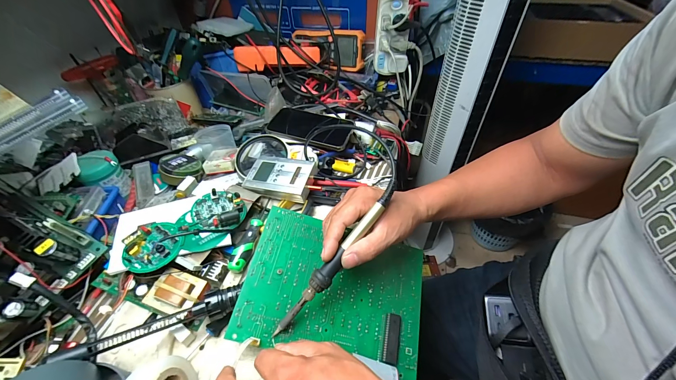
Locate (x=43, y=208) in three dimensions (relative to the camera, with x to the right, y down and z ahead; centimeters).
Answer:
(-38.3, 2.4, 37.2)

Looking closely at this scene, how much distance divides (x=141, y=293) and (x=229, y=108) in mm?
420

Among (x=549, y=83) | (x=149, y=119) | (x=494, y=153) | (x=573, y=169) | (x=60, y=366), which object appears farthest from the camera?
(x=549, y=83)

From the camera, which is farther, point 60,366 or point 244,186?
point 244,186

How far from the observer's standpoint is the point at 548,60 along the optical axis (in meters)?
0.71

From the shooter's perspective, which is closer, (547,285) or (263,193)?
(547,285)

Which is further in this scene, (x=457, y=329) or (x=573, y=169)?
(x=457, y=329)

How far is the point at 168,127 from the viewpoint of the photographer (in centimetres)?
59.1

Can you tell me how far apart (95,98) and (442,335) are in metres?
0.77

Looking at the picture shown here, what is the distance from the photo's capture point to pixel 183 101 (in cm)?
60.1

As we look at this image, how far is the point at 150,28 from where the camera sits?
634mm

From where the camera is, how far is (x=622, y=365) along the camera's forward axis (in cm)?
24.1

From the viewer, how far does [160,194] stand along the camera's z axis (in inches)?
18.37

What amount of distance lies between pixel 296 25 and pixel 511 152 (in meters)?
0.56

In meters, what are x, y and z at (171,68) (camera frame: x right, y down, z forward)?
(-0.337, -0.246, 0.576)

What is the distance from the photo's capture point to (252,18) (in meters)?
0.68

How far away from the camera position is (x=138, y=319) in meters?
0.35

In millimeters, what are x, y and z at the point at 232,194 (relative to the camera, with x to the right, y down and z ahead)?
(-154, 7, 415)

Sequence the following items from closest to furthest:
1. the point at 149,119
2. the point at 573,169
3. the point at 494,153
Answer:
the point at 573,169 → the point at 494,153 → the point at 149,119

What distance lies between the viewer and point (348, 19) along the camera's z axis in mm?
687

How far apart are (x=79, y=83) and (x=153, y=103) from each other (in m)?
0.12

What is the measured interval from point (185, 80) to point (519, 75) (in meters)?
0.81

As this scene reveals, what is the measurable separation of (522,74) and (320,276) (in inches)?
30.45
